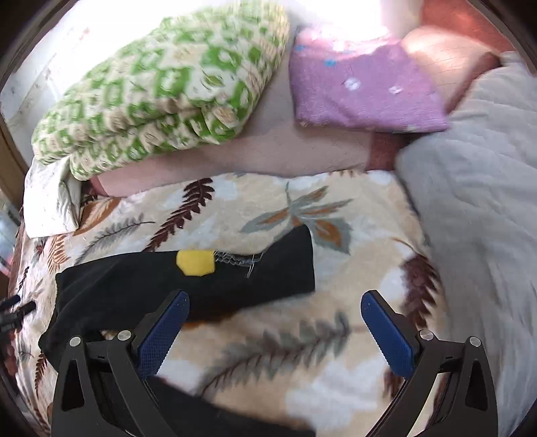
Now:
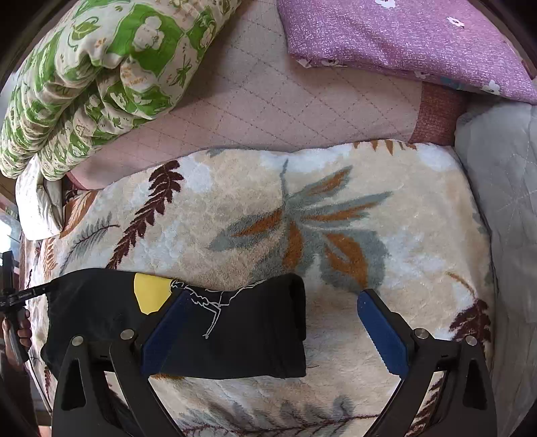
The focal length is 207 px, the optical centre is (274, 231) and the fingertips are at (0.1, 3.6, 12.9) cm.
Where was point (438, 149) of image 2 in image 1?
[382, 172]
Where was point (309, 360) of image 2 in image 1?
[316, 287]
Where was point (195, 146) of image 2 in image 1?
[224, 170]
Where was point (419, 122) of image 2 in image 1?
[369, 157]
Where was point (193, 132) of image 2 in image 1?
[225, 160]
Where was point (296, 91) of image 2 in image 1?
[296, 140]
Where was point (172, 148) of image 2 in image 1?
[206, 169]
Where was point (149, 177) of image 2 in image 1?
[184, 188]
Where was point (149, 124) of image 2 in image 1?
[200, 148]
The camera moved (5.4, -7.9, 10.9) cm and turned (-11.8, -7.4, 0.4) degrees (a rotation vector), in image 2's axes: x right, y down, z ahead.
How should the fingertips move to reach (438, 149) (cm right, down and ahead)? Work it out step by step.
Same point in image 1: (382, 172)
Lens distortion: too large to triangulate
Depth ≈ 16.9 cm
Right of the camera ≈ 19.1 cm
Down from the camera ≈ -9.5 cm
Offset = (right, down, depth) - fingertips = (19.1, -9.5, 16.9) - (0.1, 3.6, 12.9) = (19.0, -13.1, 4.0) cm
Would the fingertips close on that exact spot? no
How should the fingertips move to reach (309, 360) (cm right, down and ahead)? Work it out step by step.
Same point in image 1: (316, 287)
Lens distortion: too large to triangulate
Depth ≈ 13.5 cm
Right of the camera ≈ 2.7 cm
Down from the camera ≈ 9.9 cm
Offset = (right, down, depth) - fingertips = (2.7, 9.9, 13.5) - (0.1, 3.6, 12.9) = (2.6, 6.3, 0.6) cm
Would the fingertips close on that exact spot? no
